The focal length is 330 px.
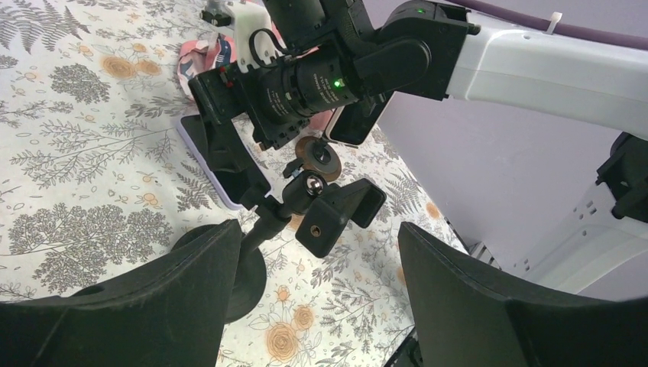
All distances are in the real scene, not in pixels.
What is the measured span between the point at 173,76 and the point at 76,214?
255 millimetres

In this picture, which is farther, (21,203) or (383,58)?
(21,203)

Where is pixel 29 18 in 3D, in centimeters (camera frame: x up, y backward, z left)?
(20.6, -40.0, 36.4)

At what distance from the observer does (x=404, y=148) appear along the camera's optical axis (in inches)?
32.96

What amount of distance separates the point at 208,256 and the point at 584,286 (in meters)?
0.417

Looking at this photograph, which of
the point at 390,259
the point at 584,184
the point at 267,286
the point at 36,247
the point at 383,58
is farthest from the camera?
the point at 584,184

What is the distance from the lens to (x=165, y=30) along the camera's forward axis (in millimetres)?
529

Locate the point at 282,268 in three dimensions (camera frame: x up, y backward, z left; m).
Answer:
(-0.106, -0.426, 0.056)

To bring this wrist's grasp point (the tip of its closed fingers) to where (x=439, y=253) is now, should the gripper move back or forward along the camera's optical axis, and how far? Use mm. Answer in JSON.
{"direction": "back", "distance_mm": 45}

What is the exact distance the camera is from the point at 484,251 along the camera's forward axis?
765 mm

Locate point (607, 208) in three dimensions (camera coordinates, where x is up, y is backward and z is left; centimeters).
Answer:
(-2.0, -30.6, -26.6)

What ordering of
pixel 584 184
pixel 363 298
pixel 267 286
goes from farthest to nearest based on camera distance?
pixel 584 184 → pixel 363 298 → pixel 267 286

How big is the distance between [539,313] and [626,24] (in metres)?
0.739

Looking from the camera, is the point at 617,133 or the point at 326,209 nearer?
the point at 326,209

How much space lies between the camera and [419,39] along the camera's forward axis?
0.797 feet

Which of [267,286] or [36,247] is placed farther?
[267,286]

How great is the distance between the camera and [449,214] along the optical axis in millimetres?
813

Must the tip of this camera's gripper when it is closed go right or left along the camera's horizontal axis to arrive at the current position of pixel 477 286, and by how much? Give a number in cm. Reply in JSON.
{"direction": "right", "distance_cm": 3.9}

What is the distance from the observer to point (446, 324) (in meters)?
0.094

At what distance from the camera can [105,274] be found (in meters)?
0.308

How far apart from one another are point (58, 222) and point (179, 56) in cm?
31.6

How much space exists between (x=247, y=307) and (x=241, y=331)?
0.025 metres

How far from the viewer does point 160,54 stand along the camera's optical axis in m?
0.495

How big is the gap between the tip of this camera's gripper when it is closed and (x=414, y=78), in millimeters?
161

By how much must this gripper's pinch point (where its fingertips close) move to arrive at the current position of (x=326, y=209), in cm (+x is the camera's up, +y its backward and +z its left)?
(0.5, -5.2, -0.3)

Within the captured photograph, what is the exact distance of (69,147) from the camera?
13.73 inches

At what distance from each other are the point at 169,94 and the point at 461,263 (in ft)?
1.570
